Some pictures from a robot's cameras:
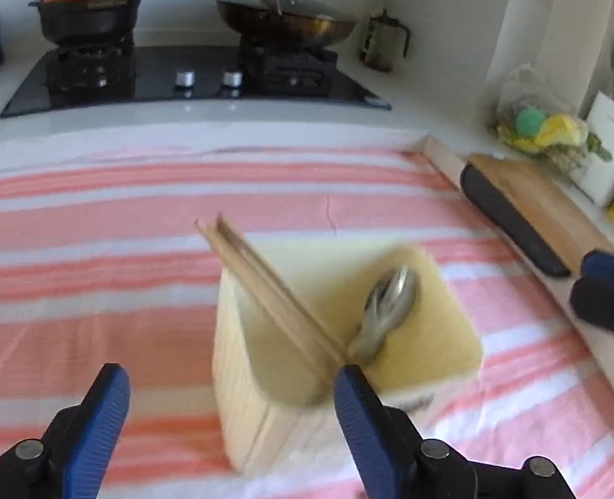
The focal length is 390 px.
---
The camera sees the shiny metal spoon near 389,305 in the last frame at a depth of 13 inches.
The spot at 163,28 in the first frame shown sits 36 inches from the camera.
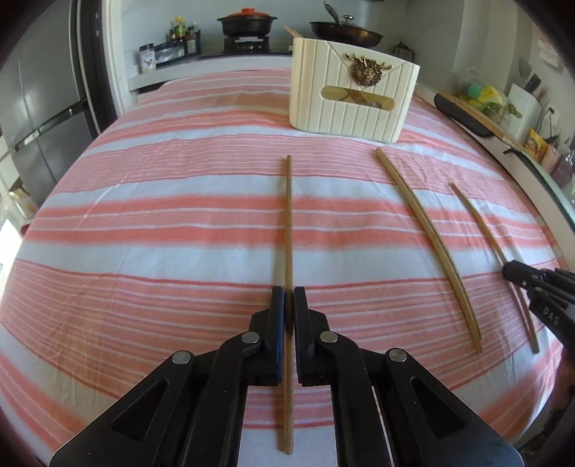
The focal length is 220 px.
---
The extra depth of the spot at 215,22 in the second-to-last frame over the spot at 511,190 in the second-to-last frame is 14 inches.
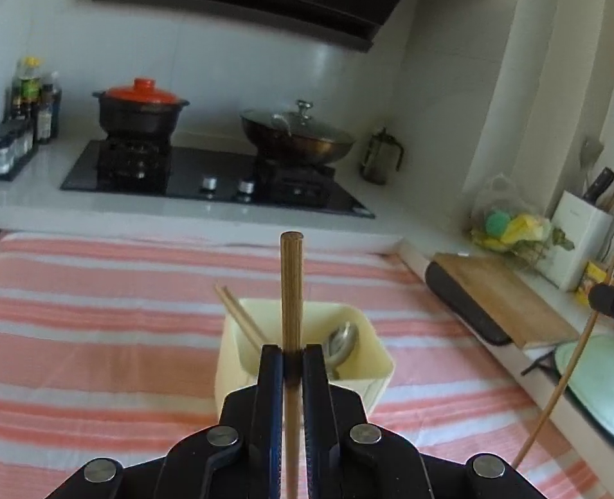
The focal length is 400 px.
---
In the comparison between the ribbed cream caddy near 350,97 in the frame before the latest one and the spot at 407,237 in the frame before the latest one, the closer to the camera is the spot at 407,237 in the frame before the latest one.
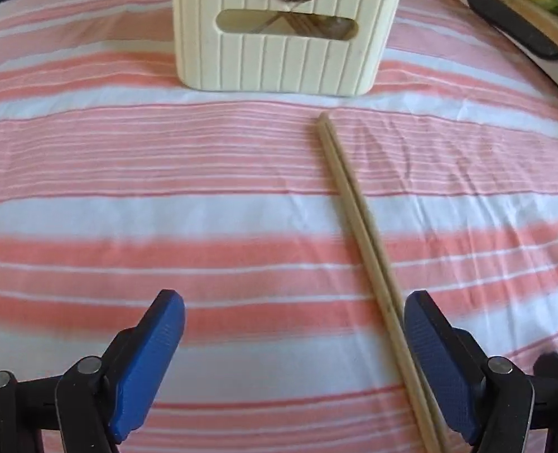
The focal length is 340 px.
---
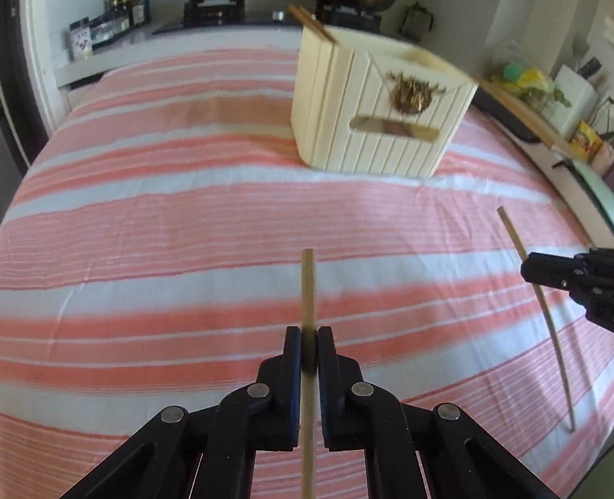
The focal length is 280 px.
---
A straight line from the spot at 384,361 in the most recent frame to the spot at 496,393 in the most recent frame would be 4 inches long.
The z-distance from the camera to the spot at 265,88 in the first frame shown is 28 inches.
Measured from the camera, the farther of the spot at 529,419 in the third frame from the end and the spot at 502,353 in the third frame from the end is the spot at 502,353 in the third frame from the end.
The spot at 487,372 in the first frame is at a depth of 15 inches.
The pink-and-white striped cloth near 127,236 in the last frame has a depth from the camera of 7 inches.
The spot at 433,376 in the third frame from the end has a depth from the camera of 23 inches.
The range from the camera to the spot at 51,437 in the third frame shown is 12 inches.
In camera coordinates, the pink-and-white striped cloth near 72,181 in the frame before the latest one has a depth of 7 inches.
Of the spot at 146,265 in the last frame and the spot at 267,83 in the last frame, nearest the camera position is the spot at 146,265 in the last frame.
